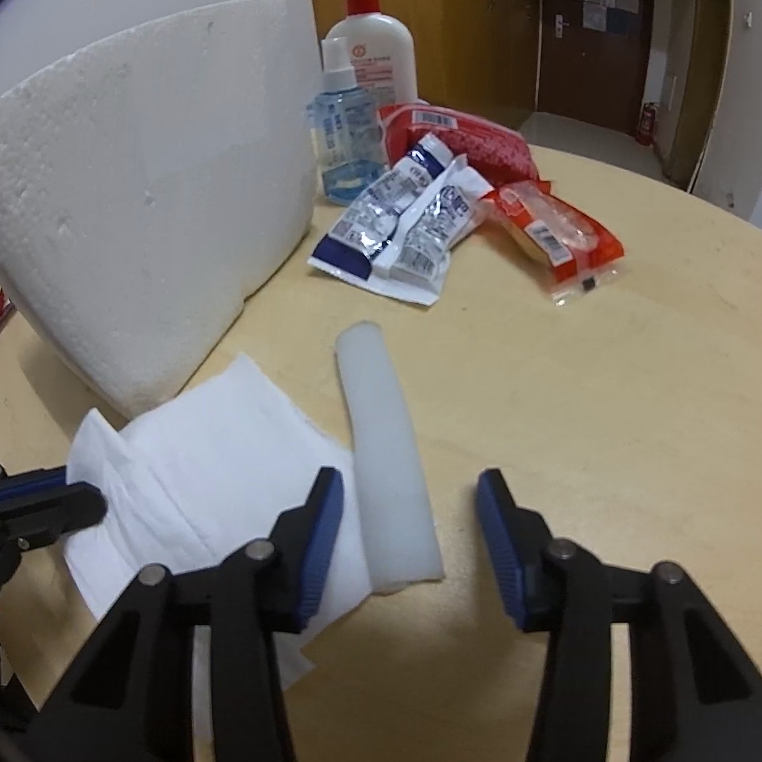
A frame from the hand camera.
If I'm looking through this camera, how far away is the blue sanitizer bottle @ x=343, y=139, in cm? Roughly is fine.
22 cm
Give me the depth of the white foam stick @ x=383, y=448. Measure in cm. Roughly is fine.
14 cm
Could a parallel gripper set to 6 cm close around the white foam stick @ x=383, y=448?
yes
